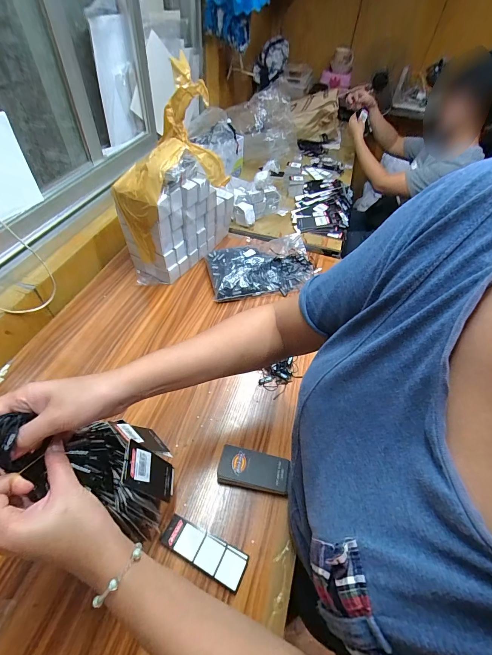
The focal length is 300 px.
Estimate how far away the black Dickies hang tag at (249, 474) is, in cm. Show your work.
Edges: (218, 463), (289, 477)
Physical size ≈ 11.6 cm
Size in the image = √((289 - 218)² + (477 - 463)²) = 72 px
Depth = focal length · physical size / size in the image = 300 · 11.6 / 72 = 48.3 cm
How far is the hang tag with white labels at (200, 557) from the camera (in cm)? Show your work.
Edges: (166, 528), (243, 576)
Physical size ≈ 12.6 cm
Size in the image = √((243 - 166)² + (576 - 528)²) = 91 px
Depth = focal length · physical size / size in the image = 300 · 12.6 / 91 = 41.5 cm
